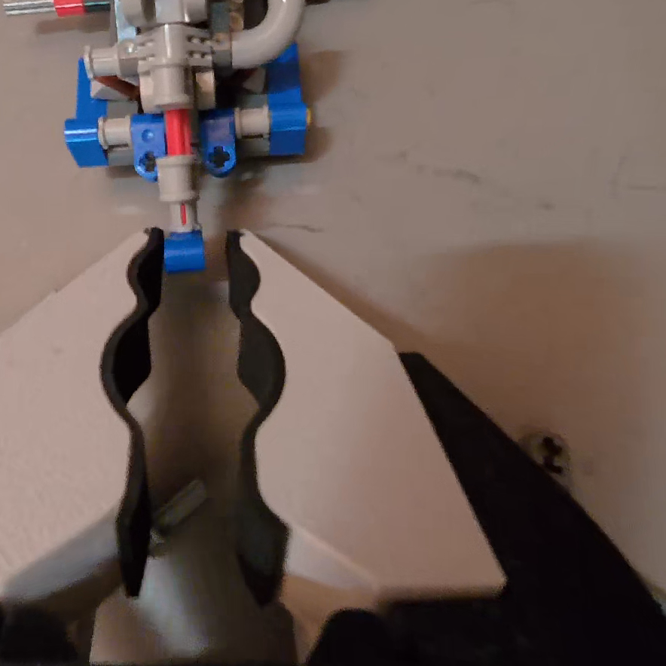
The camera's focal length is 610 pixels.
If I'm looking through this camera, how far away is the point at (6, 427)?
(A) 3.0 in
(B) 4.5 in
A
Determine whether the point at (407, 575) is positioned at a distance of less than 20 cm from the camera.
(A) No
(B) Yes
B
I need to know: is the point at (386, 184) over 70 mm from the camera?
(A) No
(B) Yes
B
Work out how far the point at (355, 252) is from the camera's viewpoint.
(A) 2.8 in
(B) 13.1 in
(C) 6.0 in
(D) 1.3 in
C
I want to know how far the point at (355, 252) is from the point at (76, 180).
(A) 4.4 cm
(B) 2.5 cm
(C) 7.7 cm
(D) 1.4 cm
C
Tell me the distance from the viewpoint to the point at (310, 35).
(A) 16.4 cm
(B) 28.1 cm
A
